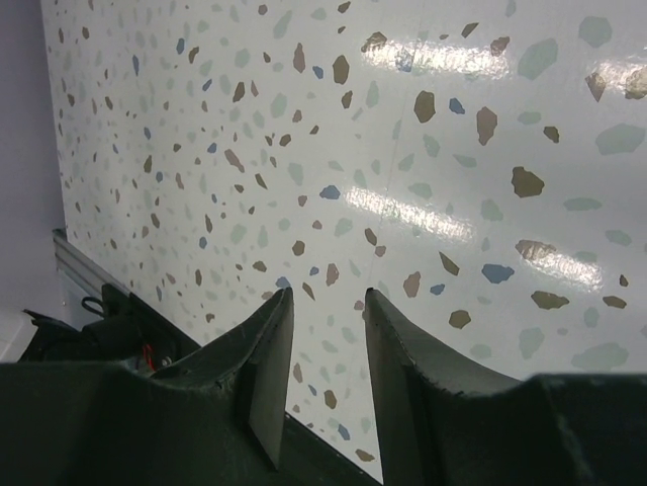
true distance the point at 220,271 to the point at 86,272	36.6 cm
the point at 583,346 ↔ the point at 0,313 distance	53.9 cm
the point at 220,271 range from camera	42.1 cm
